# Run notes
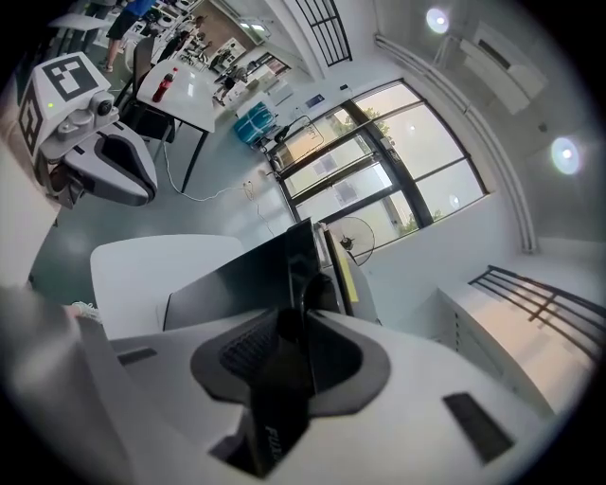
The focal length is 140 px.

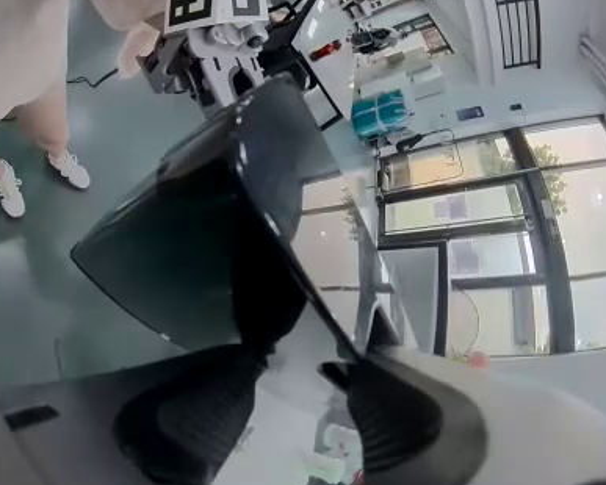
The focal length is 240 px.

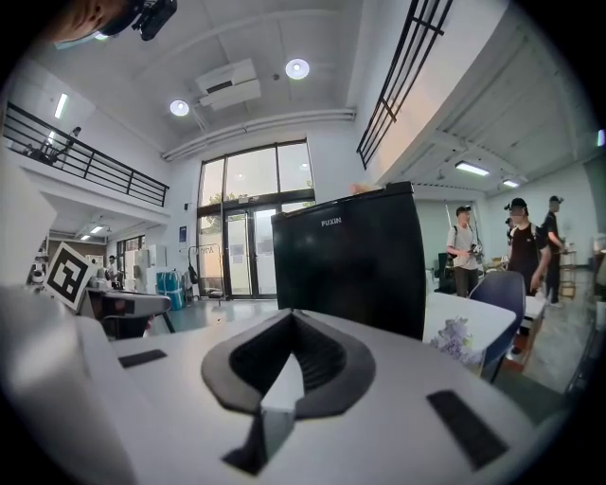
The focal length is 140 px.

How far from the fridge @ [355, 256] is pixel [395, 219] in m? 0.12
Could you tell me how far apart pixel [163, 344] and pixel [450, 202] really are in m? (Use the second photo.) 4.03
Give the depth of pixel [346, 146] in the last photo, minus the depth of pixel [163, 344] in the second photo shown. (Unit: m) 2.43
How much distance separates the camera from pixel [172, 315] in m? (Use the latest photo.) 2.24
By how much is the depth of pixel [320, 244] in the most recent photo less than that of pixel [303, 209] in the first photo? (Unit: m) 3.09
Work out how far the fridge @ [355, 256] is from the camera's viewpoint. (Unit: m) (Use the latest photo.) 0.31
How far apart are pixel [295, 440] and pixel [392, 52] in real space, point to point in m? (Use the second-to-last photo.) 6.79
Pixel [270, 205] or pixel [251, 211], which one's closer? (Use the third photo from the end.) pixel [251, 211]
